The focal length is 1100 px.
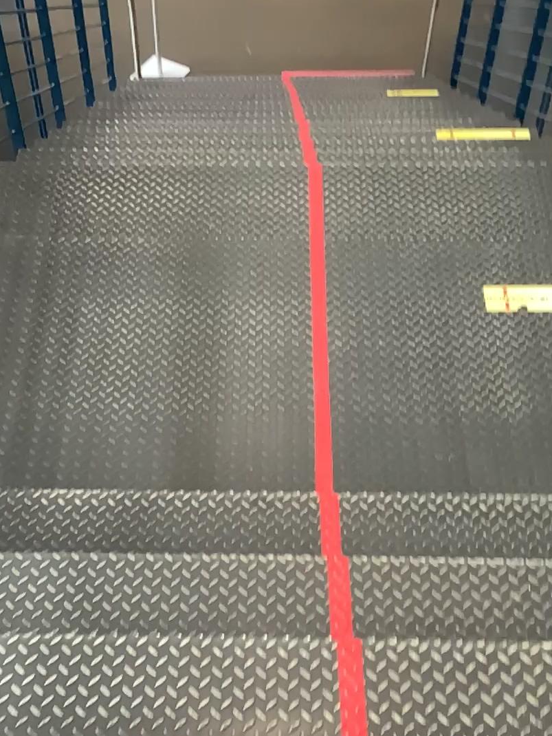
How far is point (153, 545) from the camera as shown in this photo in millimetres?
2638

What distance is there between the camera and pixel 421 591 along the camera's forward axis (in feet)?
8.15

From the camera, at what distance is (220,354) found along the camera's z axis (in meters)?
3.38

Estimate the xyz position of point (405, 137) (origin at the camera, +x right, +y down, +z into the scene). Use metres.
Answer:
(0.54, -0.95, 4.62)

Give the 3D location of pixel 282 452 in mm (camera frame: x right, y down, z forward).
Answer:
(17, 240, 3101)

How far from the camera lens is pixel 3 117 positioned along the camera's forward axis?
442 centimetres

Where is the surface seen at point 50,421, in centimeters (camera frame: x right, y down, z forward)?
(-66, 16, 317)

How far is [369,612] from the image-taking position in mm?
2407

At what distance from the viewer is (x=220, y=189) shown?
3.90m

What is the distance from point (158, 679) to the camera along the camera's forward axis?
2134mm

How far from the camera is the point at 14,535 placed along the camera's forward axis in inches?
105

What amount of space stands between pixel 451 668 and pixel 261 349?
142 cm

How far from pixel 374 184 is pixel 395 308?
2.30ft

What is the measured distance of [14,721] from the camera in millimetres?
2002

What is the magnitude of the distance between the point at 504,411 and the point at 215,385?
86 centimetres
